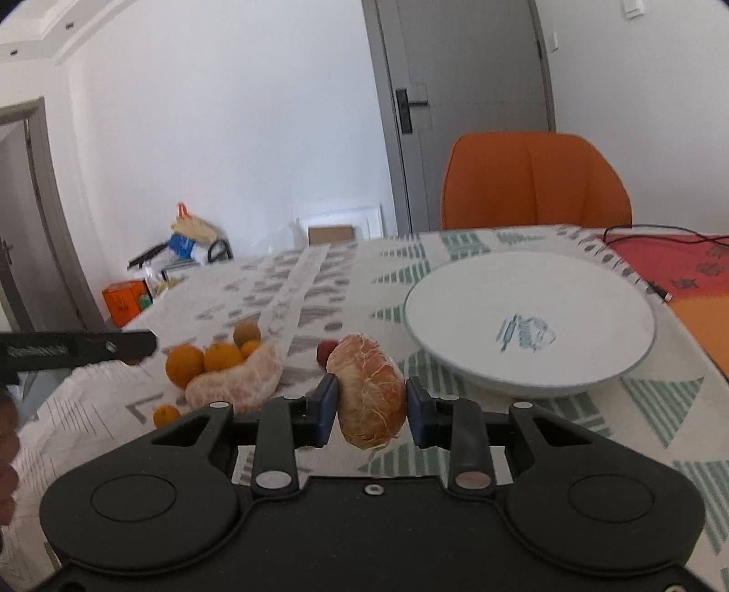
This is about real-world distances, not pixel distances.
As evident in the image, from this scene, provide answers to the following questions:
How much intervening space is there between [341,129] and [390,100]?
0.936 ft

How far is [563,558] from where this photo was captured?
0.033 m

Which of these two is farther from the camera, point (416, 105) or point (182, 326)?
point (416, 105)

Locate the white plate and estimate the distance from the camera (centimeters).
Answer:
(592,292), 26.6 centimeters

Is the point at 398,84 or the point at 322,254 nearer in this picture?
the point at 322,254

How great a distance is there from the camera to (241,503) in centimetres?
4.9

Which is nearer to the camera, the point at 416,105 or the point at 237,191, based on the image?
the point at 416,105

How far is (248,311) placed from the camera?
37.9cm

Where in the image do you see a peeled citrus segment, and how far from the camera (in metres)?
[368, 388], 0.126 metres

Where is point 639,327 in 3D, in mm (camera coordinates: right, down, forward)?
(197, 19, 197)

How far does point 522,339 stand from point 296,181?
165.9cm

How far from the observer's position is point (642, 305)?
8.29 inches

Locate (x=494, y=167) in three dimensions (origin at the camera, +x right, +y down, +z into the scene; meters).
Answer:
(0.275, -0.308, 0.706)

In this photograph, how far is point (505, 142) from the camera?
71.7cm

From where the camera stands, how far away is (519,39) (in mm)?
1206

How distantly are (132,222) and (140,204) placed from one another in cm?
16.3

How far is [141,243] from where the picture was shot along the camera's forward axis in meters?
1.924

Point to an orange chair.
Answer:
[533, 180]

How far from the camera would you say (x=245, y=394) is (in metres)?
0.234

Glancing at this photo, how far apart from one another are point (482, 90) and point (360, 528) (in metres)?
1.780
